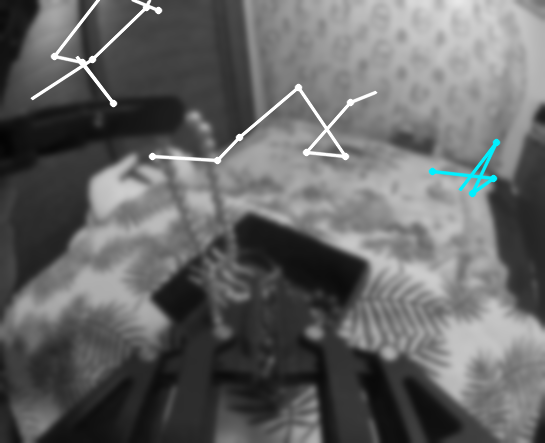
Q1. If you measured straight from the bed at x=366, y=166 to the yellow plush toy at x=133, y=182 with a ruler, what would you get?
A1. 36.2 in.

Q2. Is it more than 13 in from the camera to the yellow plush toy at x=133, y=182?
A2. Yes.

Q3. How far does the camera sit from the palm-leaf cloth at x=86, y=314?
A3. 8.3 in.

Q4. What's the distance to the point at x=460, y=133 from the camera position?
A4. 52.7 in.

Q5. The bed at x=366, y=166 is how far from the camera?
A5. 39.2 in.

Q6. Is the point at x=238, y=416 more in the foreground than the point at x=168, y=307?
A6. Yes.

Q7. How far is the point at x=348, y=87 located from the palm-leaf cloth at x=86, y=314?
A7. 81.6 in.

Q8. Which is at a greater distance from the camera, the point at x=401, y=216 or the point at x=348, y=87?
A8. The point at x=348, y=87.

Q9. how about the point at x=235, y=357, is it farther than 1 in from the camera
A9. Yes.

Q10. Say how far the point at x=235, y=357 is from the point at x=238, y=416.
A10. 5.0 in.

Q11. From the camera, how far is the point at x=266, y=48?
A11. 69.7 in.

